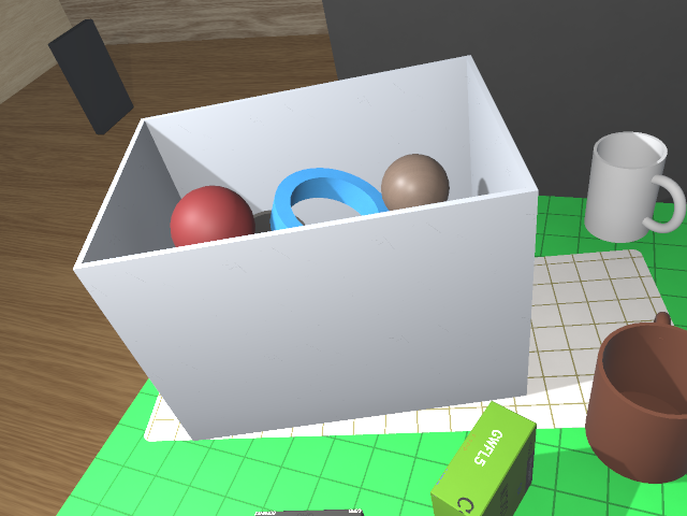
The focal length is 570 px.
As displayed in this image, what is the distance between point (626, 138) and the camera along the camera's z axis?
23.02 inches

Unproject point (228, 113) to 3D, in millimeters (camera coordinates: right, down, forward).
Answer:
(-104, -130, 516)

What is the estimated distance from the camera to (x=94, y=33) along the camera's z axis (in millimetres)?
2454

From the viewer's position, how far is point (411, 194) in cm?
45.0

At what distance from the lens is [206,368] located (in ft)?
1.471

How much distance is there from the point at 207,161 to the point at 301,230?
0.229 metres

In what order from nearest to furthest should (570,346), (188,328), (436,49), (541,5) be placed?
(188,328) < (570,346) < (541,5) < (436,49)

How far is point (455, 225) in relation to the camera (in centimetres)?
36.1

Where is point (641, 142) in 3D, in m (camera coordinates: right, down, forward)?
(0.303, -0.117, 0.580)

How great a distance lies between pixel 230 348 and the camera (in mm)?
433

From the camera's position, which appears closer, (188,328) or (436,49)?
(188,328)

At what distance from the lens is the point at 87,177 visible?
2300 millimetres

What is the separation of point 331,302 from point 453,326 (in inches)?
3.76

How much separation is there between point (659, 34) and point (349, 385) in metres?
0.653

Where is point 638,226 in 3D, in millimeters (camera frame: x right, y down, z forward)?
(303, -33, 586)

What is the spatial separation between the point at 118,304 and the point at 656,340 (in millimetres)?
391

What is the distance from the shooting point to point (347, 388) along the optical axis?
47.4 cm

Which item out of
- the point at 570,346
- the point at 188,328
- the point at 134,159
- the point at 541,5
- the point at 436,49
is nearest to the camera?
the point at 188,328

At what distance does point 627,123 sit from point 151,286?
0.768 meters

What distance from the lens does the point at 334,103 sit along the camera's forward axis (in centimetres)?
51.3

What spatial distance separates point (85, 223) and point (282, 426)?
5.917ft

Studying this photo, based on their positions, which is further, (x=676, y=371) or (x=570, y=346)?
(x=570, y=346)

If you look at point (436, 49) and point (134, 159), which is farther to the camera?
point (436, 49)
